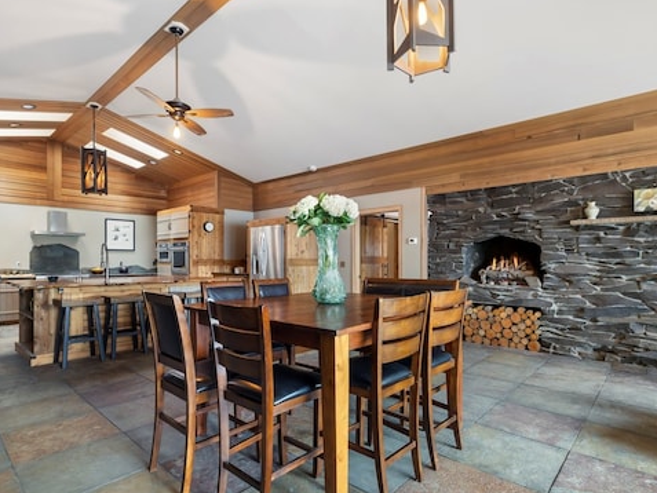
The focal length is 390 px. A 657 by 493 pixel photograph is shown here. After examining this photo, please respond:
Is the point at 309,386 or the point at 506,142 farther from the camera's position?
the point at 506,142

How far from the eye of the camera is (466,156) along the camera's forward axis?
513 cm

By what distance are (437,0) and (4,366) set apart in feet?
16.5

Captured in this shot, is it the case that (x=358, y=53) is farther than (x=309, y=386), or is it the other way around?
(x=358, y=53)

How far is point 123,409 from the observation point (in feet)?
9.36

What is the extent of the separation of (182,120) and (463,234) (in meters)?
3.63

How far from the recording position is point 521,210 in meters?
4.75

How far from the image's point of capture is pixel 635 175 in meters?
4.03

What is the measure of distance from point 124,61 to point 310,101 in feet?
6.97

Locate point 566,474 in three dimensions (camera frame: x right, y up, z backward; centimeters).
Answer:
(124, -119, -200)

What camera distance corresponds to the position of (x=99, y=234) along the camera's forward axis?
808 cm

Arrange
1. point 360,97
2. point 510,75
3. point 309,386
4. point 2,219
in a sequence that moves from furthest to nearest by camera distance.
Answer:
point 2,219 > point 360,97 > point 510,75 > point 309,386

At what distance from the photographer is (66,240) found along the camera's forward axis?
7693 mm

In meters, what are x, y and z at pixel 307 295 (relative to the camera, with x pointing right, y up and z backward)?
(-0.17, -0.40, -3.14)

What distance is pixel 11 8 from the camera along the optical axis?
3229 millimetres

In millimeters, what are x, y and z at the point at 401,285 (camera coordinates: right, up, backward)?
(567, -310, -3051)

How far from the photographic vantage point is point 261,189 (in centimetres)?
798

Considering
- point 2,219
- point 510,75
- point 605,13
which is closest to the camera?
point 605,13

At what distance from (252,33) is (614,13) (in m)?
3.04

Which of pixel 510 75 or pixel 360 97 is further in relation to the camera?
pixel 360 97

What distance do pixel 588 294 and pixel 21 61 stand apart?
6.50 meters

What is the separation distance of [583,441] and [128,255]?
28.1 feet

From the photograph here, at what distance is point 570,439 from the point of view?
2.39 metres
